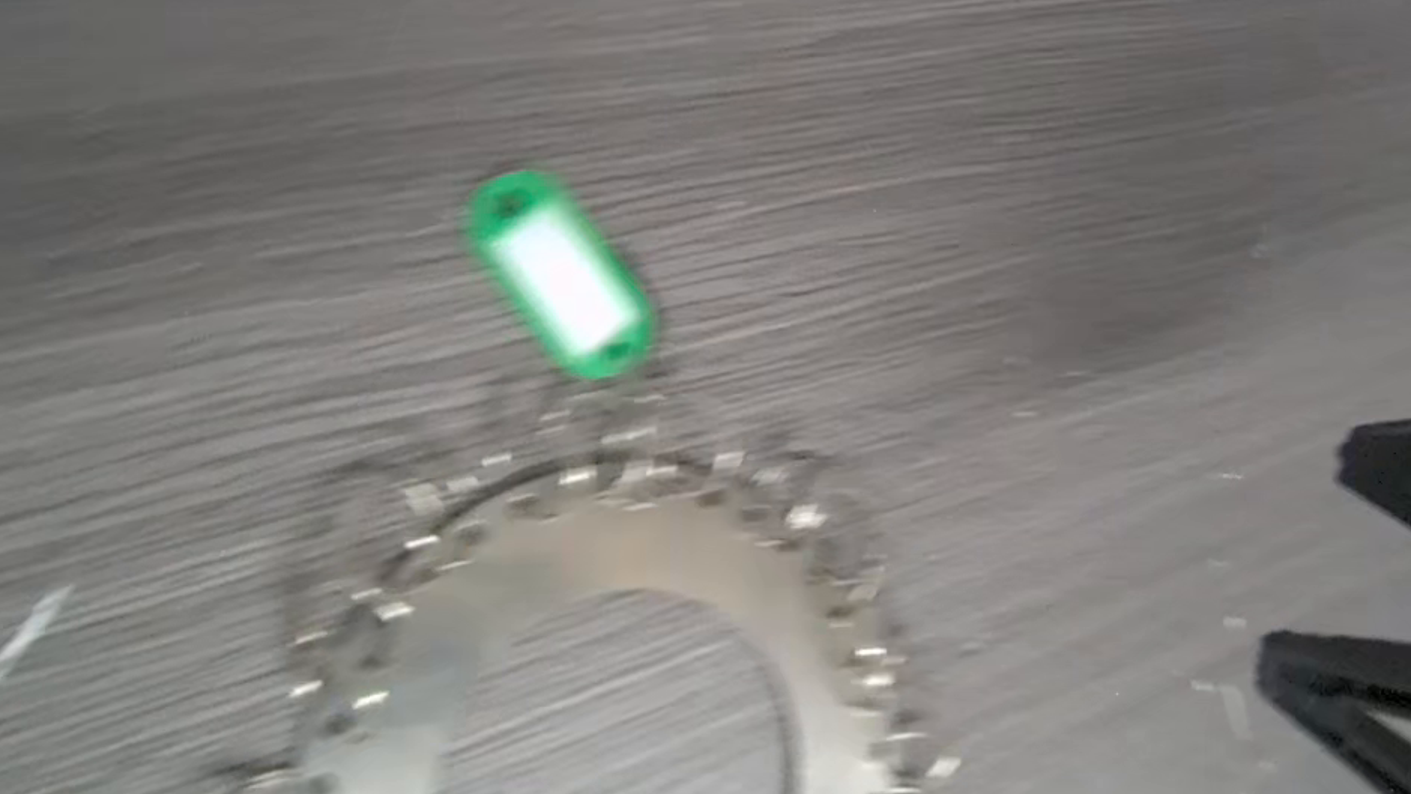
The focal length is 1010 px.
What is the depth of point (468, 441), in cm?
22.0
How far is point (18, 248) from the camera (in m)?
0.189
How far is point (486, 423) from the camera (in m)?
0.222
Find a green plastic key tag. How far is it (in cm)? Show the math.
Position in the image: (589, 313)
Endpoints: (493, 180), (628, 369)
Apparent size = √((628 - 493)² + (369 - 180)²) = 232 px
Physical size ≈ 4.9 cm
Depth = focal length × physical size / apparent size = 1010 × 4.9 / 232 = 21.3 cm
